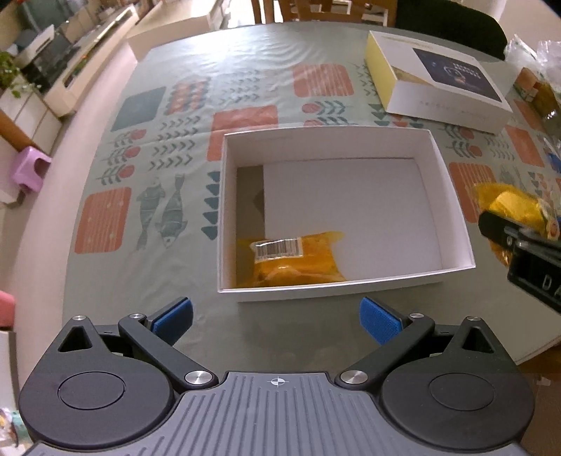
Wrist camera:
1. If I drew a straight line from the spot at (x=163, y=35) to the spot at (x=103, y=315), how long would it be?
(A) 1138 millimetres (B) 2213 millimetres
B
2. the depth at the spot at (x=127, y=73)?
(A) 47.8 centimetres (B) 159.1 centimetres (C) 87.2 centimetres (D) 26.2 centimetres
B
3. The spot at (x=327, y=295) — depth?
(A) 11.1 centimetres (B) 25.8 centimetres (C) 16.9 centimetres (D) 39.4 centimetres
B
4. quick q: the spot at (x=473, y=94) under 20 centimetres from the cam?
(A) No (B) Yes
A
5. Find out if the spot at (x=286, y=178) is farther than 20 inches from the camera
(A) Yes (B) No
B
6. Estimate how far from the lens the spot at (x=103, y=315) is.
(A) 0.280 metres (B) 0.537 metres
A
